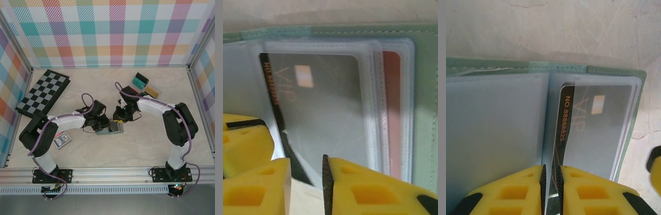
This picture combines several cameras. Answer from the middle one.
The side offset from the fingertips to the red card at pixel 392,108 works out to 0.036 m right.
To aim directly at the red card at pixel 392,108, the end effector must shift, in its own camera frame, up.
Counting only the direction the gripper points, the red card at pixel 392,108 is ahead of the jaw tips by 0.020 m.
